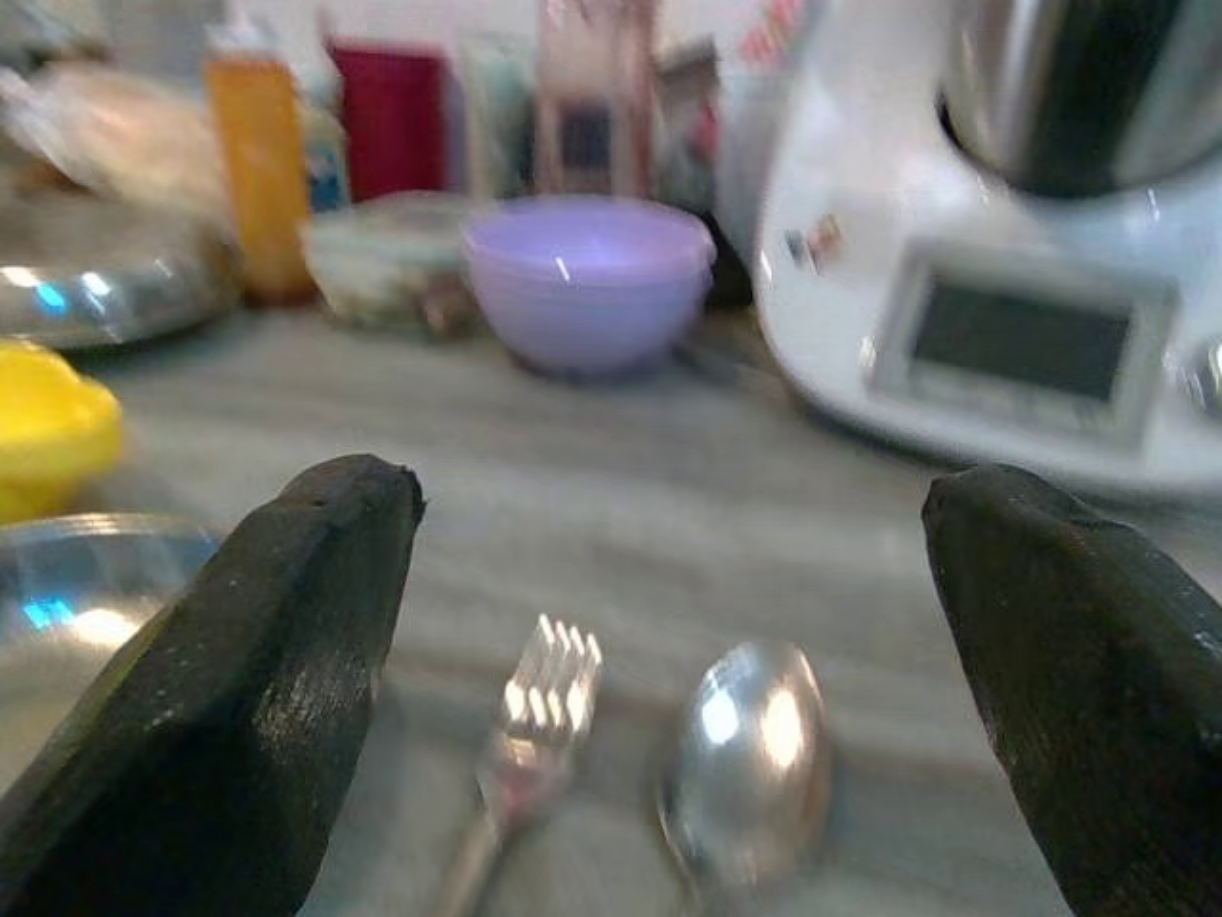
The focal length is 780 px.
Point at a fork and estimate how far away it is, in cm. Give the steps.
Pixel: (526, 736)
Opposite edges: (481, 761), (562, 788)
Apparent size = √((562 - 481)² + (788 - 761)²) = 85 px
Actual size ≈ 2.3 cm
Depth = focal length · actual size / apparent size = 780 · 2.3 / 85 = 21.1 cm
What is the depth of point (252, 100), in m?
0.461
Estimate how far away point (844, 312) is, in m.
0.391
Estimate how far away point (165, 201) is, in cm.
49.2
